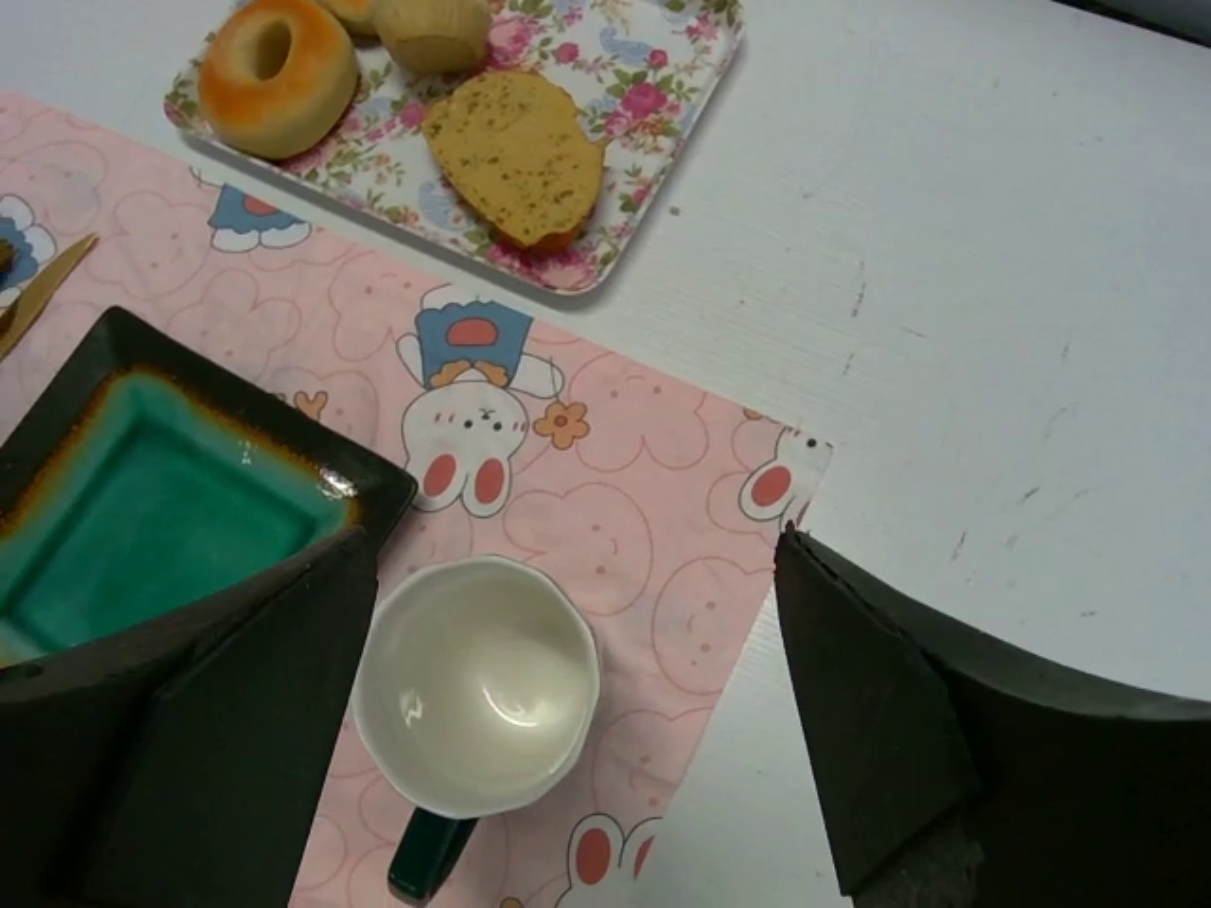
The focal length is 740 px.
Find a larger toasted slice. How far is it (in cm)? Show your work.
Pixel: (511, 146)
Edges: (471, 204), (573, 103)
Span in pixels = sqrt((573 - 471)**2 + (204 - 103)**2) = 144 px
Actual span ~ 7.9 cm
Distance from the camera = focal length * actual span / span in pixels = 740 * 7.9 / 144 = 40.6 cm
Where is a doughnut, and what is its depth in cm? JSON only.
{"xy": [279, 65], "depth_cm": 42.1}
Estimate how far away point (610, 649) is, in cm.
34.5
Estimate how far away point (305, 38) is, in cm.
40.7
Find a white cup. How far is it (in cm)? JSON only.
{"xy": [477, 689], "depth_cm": 33.2}
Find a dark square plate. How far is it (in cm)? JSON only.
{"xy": [161, 477], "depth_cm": 37.5}
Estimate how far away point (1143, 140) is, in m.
0.400
